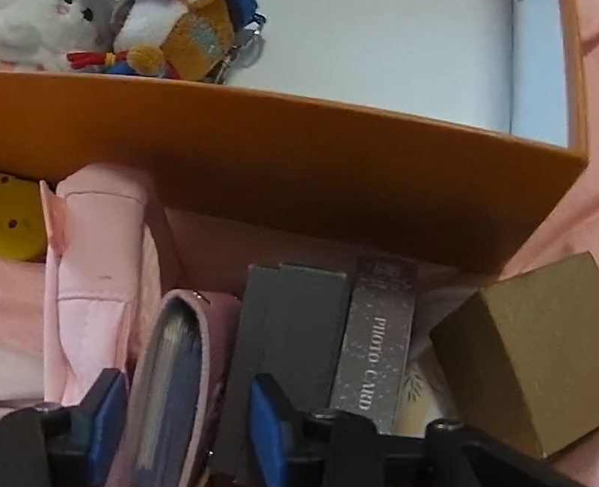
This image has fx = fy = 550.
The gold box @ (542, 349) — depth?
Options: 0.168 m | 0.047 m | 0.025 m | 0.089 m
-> 0.168 m
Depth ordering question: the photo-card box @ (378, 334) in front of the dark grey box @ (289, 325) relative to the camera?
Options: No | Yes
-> No
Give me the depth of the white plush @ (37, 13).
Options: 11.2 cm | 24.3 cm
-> 24.3 cm
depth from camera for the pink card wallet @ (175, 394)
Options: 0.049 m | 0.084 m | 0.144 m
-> 0.144 m
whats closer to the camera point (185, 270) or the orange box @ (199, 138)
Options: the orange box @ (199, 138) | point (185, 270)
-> the orange box @ (199, 138)
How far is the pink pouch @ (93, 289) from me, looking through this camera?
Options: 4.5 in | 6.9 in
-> 6.9 in
